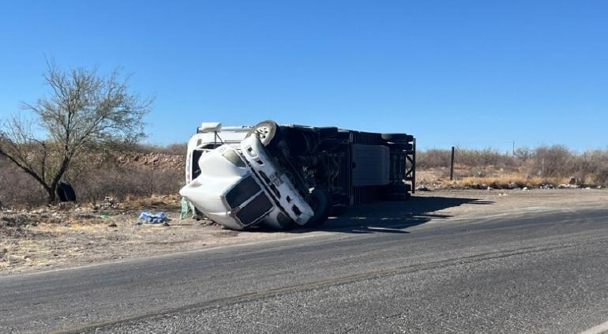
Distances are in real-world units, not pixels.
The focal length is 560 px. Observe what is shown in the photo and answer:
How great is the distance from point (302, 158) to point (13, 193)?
37.9 feet

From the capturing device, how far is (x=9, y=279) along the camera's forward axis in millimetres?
8617

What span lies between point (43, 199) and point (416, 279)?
59.3 ft

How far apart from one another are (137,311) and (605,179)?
135 ft

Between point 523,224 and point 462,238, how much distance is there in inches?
144

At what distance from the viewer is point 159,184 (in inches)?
1017

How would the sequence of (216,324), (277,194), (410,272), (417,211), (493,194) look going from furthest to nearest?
1. (493,194)
2. (417,211)
3. (277,194)
4. (410,272)
5. (216,324)

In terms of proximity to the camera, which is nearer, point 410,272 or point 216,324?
point 216,324

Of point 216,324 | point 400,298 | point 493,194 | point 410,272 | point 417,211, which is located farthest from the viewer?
point 493,194

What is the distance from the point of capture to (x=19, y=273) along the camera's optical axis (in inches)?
361

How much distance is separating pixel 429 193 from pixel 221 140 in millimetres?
16451

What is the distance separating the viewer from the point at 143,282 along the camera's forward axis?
8.05 meters

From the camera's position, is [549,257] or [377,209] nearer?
[549,257]

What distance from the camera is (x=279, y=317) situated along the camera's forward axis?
603 centimetres

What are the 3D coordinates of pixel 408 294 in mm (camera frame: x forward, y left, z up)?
(6980, -1303, -1593)

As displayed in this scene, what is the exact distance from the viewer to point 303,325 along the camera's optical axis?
571 centimetres

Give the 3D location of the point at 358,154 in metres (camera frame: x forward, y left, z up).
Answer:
(21.97, -2.12, 0.50)

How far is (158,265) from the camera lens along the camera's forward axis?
9531 mm

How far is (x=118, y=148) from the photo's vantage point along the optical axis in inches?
881

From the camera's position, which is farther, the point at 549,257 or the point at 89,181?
the point at 89,181

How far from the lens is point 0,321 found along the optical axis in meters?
6.03

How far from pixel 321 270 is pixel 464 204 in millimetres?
15141

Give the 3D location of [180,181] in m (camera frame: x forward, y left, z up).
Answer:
(28.17, 6.21, -0.71)
